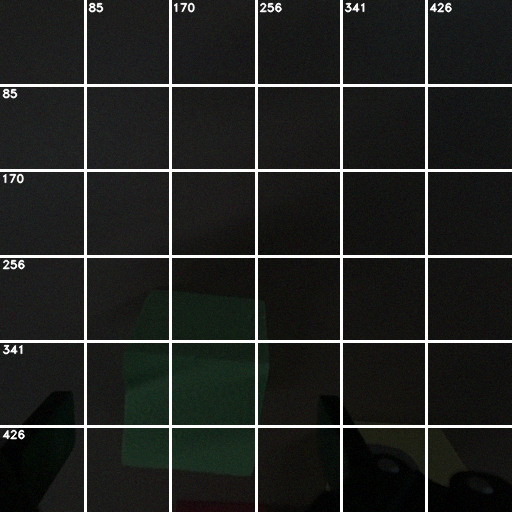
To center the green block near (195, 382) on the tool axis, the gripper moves 0.000 m left and 0.012 m up.
